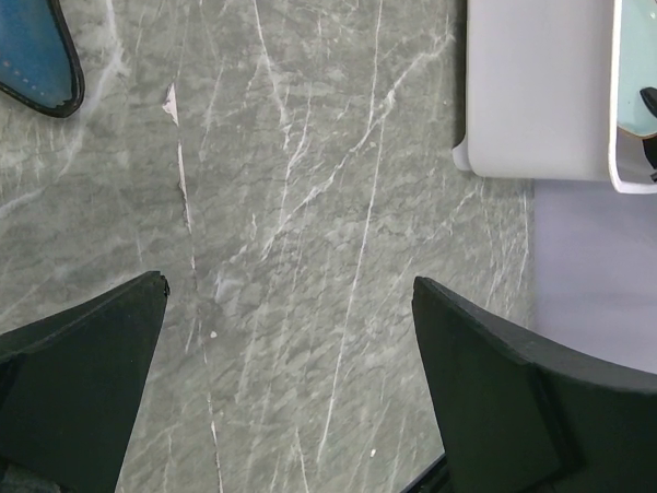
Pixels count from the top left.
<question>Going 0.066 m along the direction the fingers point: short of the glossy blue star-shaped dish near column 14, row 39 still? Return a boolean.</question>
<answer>True</answer>
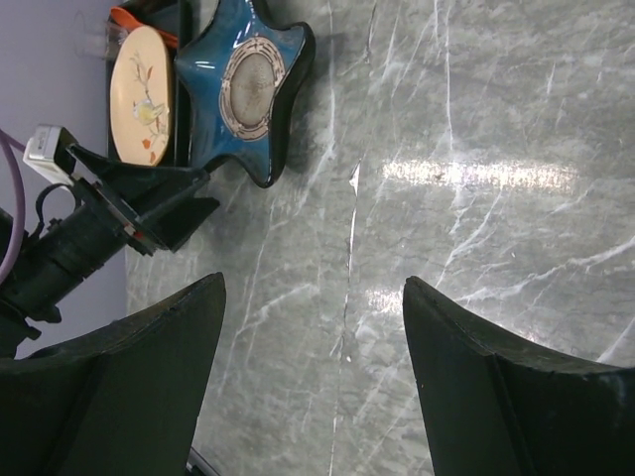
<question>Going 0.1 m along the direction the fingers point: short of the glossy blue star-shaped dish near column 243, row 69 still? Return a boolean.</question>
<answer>True</answer>
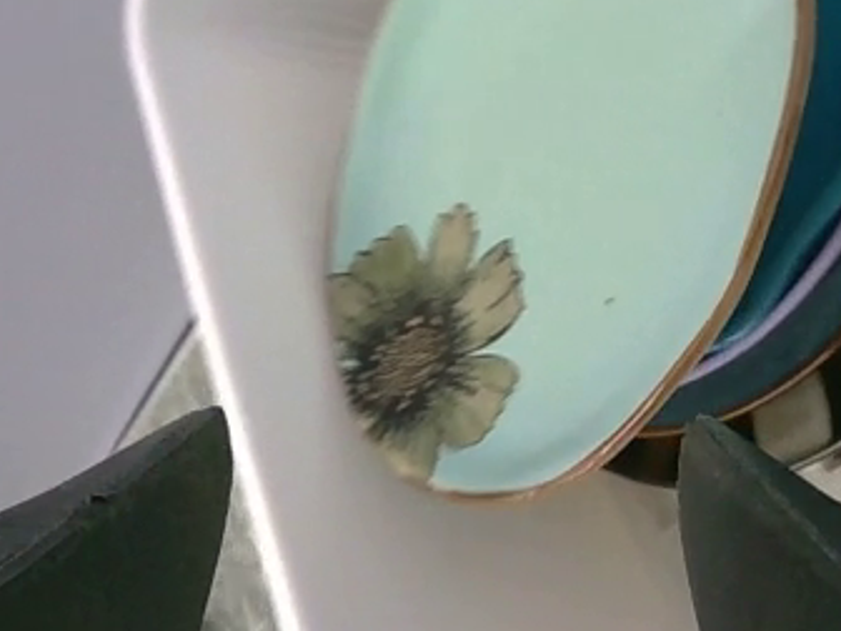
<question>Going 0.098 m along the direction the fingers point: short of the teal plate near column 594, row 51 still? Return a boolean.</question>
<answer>True</answer>
